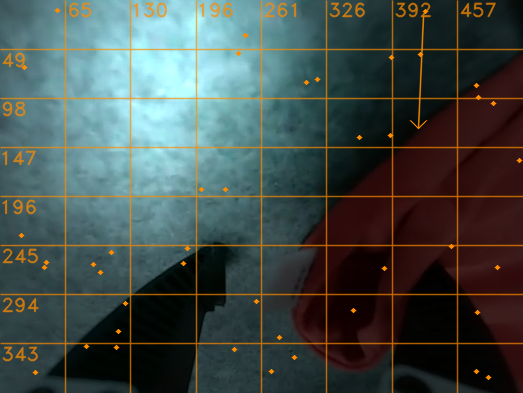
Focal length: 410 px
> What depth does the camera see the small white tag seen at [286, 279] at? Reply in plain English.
Its depth is about 13.9 cm.
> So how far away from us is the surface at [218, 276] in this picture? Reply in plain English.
It's roughly 12.1 cm from the lens.
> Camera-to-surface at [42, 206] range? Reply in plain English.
Somewhere near 11.7 cm.
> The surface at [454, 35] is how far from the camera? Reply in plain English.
10.4 cm from the camera.
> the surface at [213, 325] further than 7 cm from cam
Yes
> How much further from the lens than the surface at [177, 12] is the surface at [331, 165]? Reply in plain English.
About 3.3 cm.
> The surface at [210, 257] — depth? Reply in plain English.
12.0 cm, roughly.
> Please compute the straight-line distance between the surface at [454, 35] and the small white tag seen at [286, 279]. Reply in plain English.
I'd say 8.4 cm.
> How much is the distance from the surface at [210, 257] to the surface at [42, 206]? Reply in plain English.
Close to 5.1 cm.
